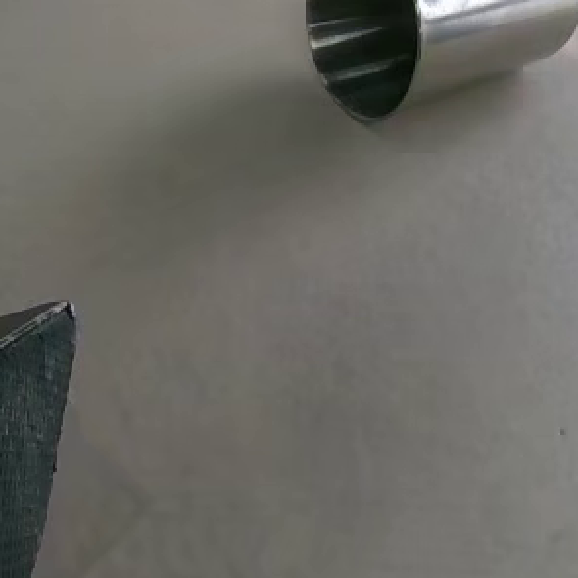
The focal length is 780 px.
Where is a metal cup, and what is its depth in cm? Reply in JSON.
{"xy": [418, 16], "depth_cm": 22.3}
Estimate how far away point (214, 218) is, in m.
0.213
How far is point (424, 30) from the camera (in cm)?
22.4
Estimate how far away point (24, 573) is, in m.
0.079
